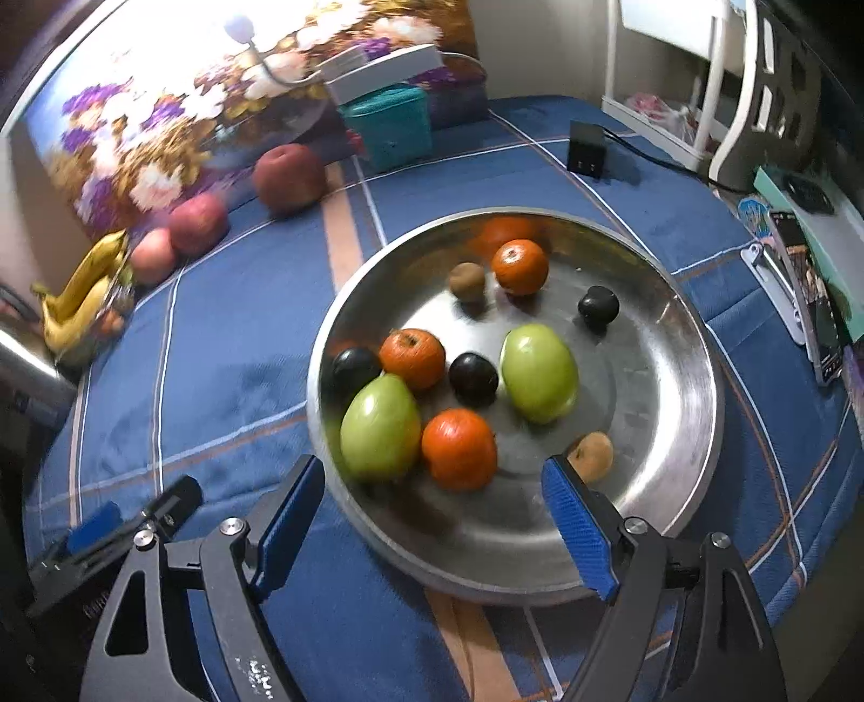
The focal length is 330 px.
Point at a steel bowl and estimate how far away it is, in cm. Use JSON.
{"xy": [696, 449], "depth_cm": 13.0}
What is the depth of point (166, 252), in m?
0.287
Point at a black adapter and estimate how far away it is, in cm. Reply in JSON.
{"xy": [586, 154], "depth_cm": 24.6}
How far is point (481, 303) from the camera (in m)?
0.217
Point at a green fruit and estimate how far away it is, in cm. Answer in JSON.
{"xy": [380, 430], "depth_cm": 14.6}
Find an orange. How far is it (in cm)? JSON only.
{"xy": [459, 449], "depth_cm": 14.3}
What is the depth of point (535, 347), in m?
0.156
